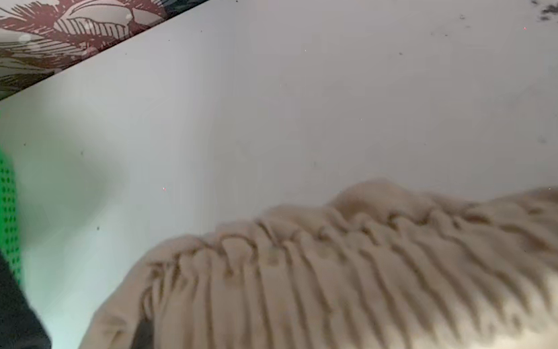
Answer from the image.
the depth at the spot at (x=0, y=77) in centimetres? Answer: 37.6 centimetres
Tell me how far into the scene the spot at (x=261, y=98) sits, measured from the camera. I need it in centimetres. Answer: 37.3 centimetres
what is distance of the spot at (x=372, y=146) to the camera
I need it in centimetres. Answer: 36.2 centimetres
What is the distance between the camera and the spot at (x=81, y=219) in centimetres? Answer: 35.0 centimetres
Please report the distance between the lens and the spot at (x=522, y=133). I need it in centimetres. Answer: 36.2 centimetres
I want to know how far the spot at (x=286, y=7) is from the camera. I need it in centimetres. Answer: 39.4 centimetres
